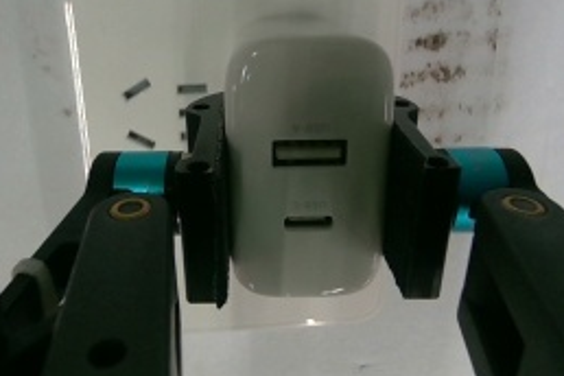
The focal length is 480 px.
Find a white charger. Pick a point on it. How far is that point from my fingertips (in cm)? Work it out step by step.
Where the fingertips would meet: pixel (288, 160), depth ≈ 11.2 cm
White charger: pixel (311, 75), depth ≈ 8.9 cm
Forward = object depth − fingertip depth = 8.9 − 11.2 = -2.3 cm
Right of the fingertips ≈ 0.3 cm
Down from the fingertips ≈ -1.7 cm
Distance = √(forward² + right² + down²) = √((-2.3)² + 0.3² + (-1.7)²) = 2.9 cm
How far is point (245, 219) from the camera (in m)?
0.10
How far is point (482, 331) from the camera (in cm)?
7.2
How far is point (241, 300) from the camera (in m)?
0.14
